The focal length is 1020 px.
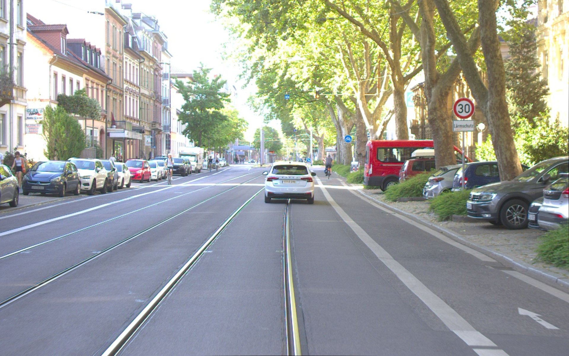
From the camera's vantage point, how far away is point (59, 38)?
72028 millimetres

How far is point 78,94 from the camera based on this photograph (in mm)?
69591

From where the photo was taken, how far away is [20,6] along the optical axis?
5733cm

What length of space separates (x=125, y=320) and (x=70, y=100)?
61637 millimetres

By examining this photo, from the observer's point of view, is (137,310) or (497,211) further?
(497,211)

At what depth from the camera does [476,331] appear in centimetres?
958

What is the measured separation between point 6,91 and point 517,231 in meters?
35.4

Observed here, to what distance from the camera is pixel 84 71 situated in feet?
249

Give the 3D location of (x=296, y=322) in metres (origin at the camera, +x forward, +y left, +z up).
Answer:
(9.80, -0.13, -1.42)

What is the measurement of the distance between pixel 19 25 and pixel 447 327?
5120 centimetres

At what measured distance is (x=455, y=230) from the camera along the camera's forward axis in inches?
940

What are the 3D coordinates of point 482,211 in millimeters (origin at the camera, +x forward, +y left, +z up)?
(24165, -4747, -865)

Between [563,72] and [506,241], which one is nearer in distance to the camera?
[506,241]

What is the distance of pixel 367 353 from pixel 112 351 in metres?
2.06

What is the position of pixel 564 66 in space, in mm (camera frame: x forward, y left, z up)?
(62283, -17301, 6600)

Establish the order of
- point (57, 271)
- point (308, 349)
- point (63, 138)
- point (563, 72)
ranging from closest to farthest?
point (308, 349) < point (57, 271) < point (563, 72) < point (63, 138)

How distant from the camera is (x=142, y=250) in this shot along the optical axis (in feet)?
55.7

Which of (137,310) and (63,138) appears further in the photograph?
(63,138)

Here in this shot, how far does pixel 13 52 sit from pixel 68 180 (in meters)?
17.8

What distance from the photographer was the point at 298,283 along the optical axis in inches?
501

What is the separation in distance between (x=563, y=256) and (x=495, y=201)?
25.7 ft

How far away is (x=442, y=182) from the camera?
33.4 metres

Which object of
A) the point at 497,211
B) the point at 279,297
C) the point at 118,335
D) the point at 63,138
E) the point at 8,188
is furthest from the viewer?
the point at 63,138
